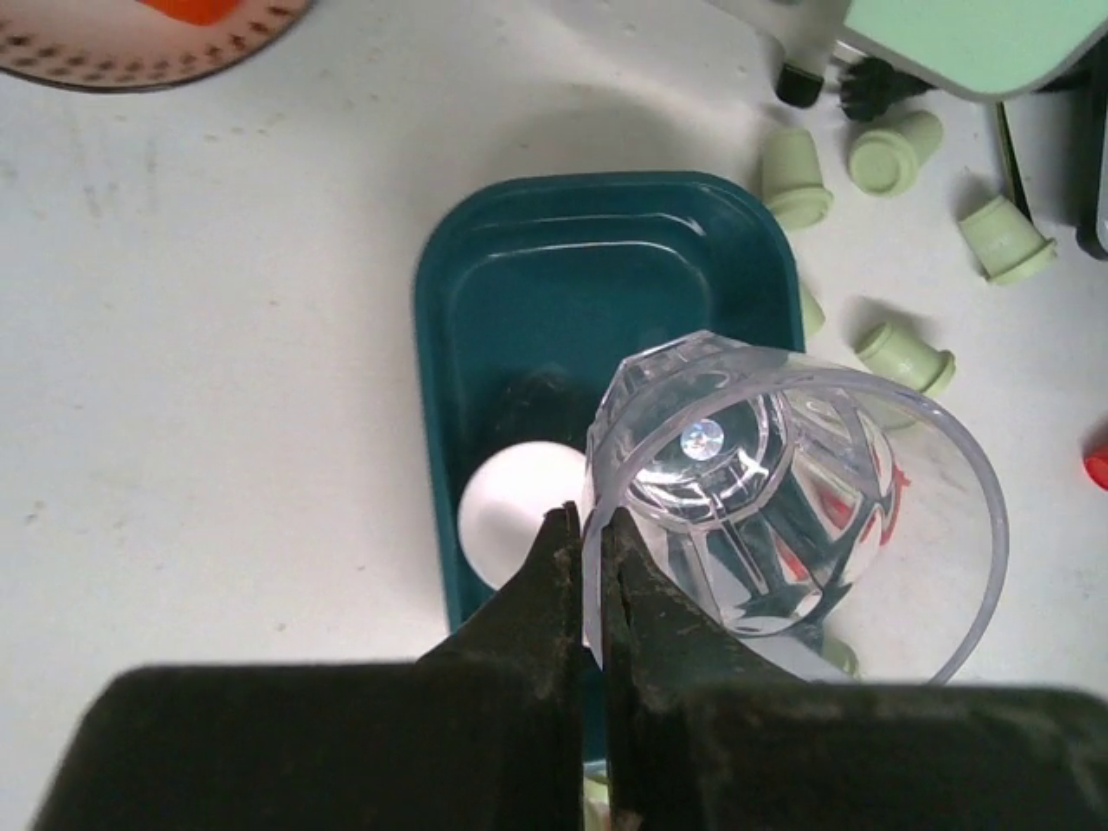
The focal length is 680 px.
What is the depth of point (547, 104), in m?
0.33
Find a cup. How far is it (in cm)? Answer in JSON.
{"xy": [1010, 246], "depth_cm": 35.4}
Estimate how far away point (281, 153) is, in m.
0.31
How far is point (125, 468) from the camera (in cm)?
30.2
